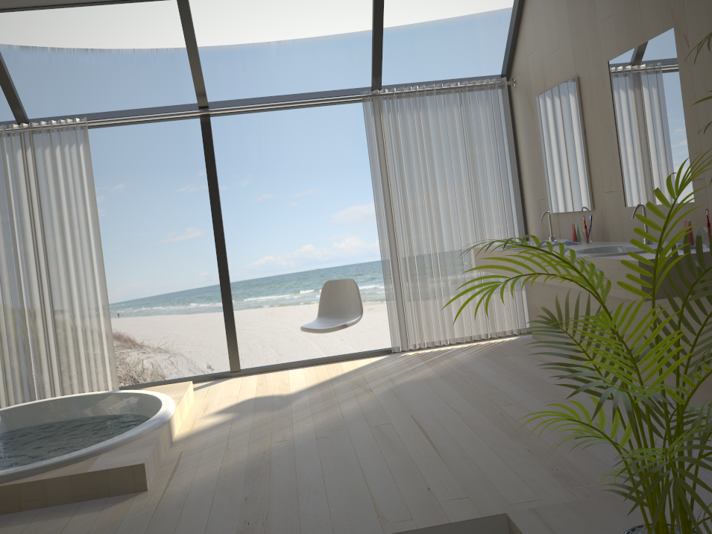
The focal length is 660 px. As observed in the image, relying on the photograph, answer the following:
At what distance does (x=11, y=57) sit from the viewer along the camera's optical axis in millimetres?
13268

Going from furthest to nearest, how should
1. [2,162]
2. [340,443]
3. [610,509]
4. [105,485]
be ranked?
[2,162] > [340,443] > [105,485] > [610,509]

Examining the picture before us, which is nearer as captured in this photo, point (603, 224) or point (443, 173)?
point (603, 224)

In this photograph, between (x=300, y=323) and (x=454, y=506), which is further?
(x=300, y=323)

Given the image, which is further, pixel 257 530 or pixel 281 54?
pixel 281 54

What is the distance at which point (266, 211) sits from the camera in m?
15.3

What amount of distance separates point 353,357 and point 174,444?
1.93 m

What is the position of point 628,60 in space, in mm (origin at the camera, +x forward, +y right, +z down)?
(3599, 1516, -1147)

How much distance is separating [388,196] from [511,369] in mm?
1645

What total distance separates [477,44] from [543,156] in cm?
1098

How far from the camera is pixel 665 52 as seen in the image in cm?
326

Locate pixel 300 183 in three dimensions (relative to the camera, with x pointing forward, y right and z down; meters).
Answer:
(15.38, -1.29, -1.97)

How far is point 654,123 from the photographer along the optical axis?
3.44 m

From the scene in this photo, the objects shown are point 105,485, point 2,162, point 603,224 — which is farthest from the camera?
point 2,162

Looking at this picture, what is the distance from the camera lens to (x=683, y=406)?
5.41 feet

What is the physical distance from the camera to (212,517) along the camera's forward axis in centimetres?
266

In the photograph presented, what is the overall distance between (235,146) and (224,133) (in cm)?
39

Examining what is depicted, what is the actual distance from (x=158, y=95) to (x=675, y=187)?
14724 millimetres

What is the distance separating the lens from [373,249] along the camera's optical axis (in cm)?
1551

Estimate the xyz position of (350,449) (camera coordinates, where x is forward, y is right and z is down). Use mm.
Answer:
(3243, -28, 875)

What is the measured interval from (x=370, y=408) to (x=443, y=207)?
6.47 ft

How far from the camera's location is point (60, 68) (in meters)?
13.8

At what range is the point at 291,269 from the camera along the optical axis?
15488 millimetres
